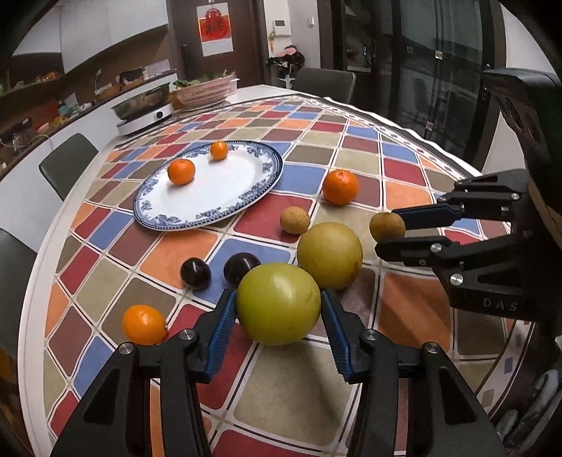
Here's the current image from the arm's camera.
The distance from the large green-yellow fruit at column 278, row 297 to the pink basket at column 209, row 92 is 31.6 in.
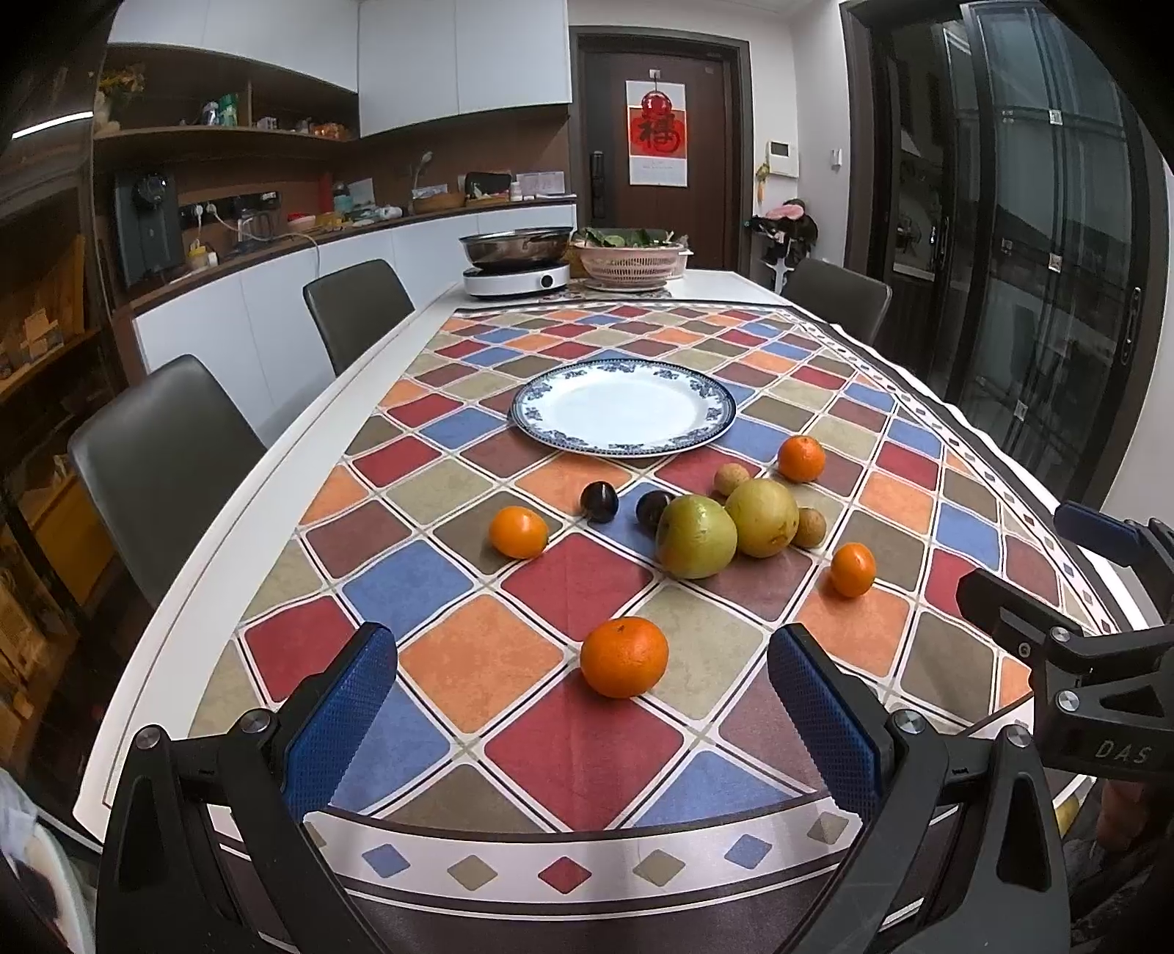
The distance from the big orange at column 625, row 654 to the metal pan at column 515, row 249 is 35.3 in.
